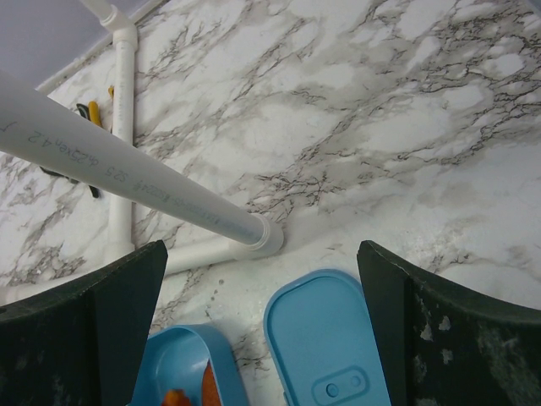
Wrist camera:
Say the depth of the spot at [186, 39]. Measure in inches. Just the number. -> 18.2
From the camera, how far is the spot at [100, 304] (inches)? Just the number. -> 3.7
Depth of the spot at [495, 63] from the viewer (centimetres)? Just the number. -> 29.3
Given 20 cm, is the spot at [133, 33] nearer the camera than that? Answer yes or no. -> no
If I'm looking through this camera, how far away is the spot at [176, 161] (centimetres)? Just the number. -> 41.0
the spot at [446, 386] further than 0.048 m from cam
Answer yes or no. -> yes
